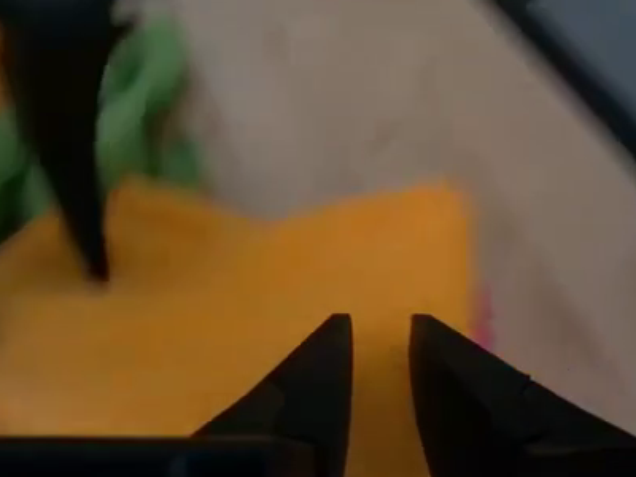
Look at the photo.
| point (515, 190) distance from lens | 0.210 m |
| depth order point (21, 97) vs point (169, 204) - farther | Point (169, 204) |
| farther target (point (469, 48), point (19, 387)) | Point (469, 48) |
